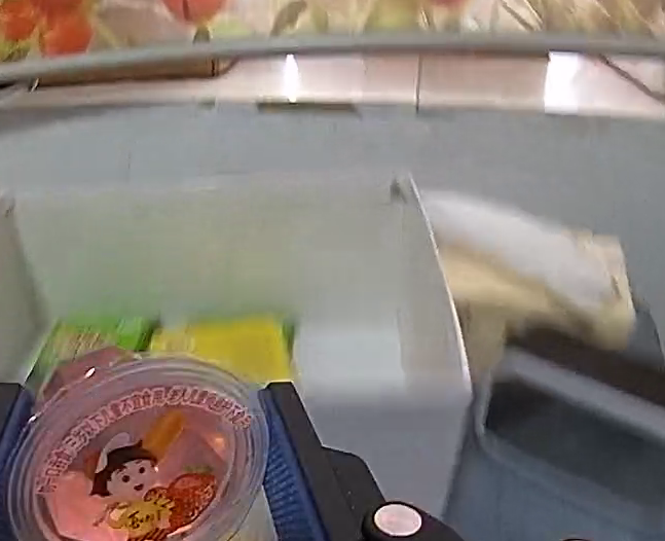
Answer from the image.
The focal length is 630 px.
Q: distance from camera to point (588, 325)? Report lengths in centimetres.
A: 34.9 cm
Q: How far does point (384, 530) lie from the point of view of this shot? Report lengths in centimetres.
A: 8.4 cm
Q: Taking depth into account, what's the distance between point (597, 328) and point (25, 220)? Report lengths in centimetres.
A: 39.1 cm
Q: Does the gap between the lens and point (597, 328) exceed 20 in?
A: no
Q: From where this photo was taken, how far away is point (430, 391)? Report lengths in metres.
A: 0.236 m
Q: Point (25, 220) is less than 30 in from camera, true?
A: yes
